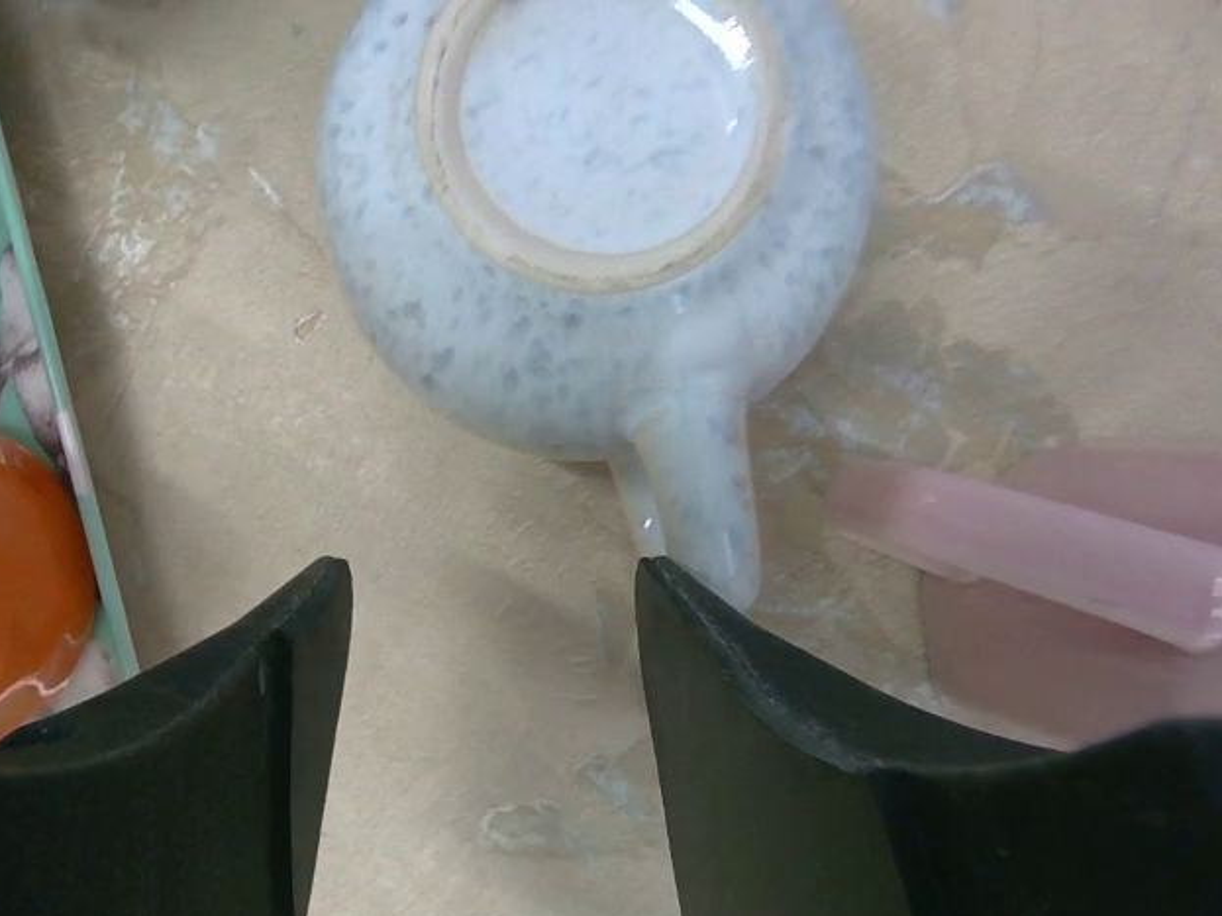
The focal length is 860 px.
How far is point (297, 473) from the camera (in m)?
0.208
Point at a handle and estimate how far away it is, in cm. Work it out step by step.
Pixel: (1154, 579)
Opposite edges: (1028, 594), (1054, 501)
Size in the image = √((1054 - 1028)² + (594 - 501)²) = 97 px
True size ≈ 1.5 cm
Depth = focal length × true size / size in the image = 860 × 1.5 / 97 = 13.3 cm
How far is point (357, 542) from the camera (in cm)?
20.8
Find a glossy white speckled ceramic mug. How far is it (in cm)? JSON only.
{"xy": [599, 155], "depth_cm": 11.8}
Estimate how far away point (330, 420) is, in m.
0.208
